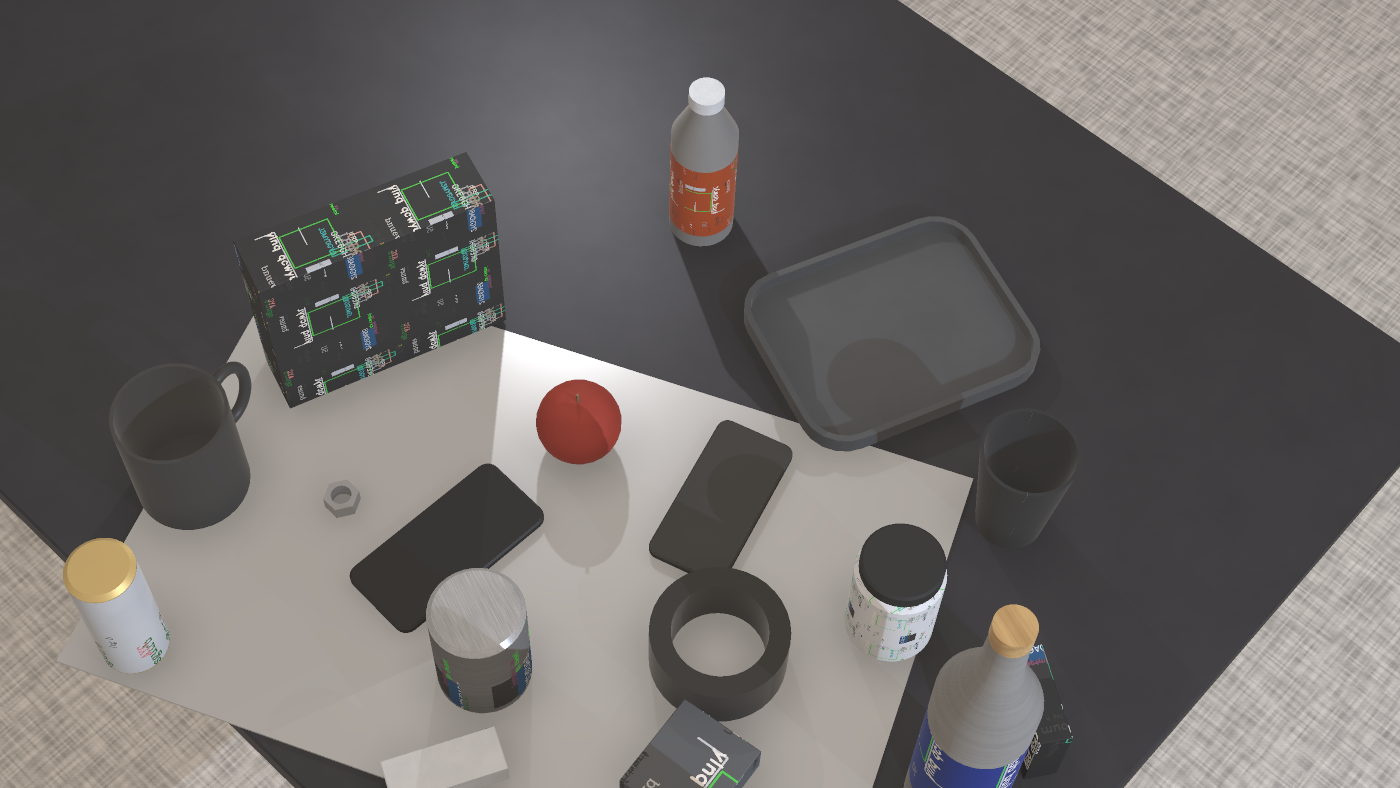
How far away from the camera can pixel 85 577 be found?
4.882 feet

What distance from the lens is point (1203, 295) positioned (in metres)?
1.81

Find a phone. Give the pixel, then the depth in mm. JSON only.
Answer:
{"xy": [721, 499], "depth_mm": 1680}

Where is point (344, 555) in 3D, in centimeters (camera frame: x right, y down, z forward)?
(-28.7, 13.0, 165.3)

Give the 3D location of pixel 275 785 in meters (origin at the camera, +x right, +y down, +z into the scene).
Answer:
(-0.484, 0.446, 2.332)

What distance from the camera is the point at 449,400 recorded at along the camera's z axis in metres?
1.73

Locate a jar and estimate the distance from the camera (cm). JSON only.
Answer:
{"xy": [895, 592], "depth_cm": 152.6}

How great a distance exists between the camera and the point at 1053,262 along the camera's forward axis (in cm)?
182.8

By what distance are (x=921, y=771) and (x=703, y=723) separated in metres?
0.17

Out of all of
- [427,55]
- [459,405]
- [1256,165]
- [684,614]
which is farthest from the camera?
[1256,165]

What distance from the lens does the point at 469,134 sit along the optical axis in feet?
6.19

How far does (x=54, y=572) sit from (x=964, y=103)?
49.58 inches

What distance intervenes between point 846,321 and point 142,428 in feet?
1.97

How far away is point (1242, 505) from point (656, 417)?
49.4 cm

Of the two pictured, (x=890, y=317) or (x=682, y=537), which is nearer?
(x=682, y=537)

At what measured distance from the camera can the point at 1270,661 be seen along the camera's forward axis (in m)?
2.45

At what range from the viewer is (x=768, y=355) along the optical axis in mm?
1744

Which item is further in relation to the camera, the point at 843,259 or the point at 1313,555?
the point at 843,259

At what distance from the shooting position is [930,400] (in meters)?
1.74
